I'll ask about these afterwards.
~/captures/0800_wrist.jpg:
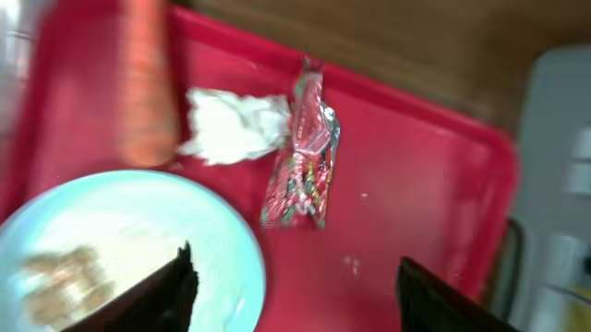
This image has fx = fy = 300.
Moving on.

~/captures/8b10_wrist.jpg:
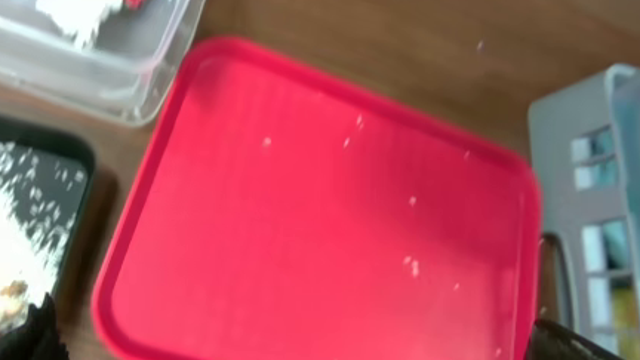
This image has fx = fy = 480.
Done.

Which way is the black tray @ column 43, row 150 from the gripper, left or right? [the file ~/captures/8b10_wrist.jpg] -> left
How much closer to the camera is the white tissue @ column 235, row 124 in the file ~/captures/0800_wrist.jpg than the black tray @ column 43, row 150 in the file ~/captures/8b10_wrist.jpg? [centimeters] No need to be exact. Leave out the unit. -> 19
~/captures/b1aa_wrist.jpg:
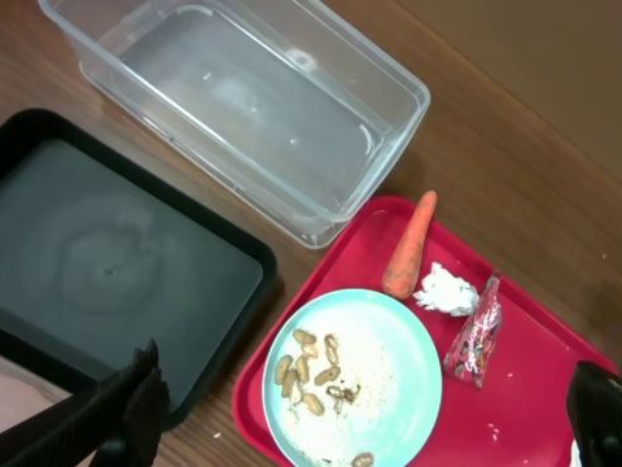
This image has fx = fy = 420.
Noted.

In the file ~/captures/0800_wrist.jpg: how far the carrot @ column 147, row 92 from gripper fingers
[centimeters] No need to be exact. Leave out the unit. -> 15
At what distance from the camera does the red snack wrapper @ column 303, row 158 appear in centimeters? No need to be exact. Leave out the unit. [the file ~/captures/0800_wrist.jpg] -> 24
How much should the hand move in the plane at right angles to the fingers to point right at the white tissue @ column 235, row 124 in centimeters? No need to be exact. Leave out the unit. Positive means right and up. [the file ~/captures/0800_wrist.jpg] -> (-4, 1)
